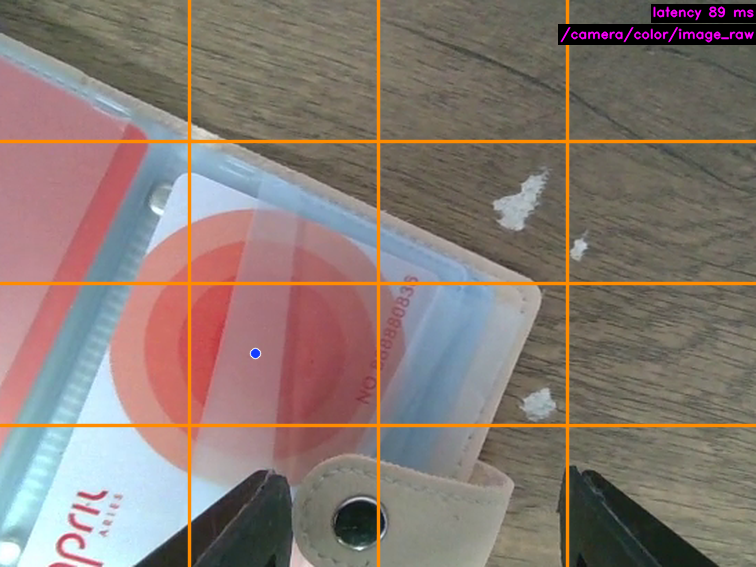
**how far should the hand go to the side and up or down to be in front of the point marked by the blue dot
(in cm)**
left: 3.2, up: 2.1

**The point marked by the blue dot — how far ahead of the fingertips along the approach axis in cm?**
1.7

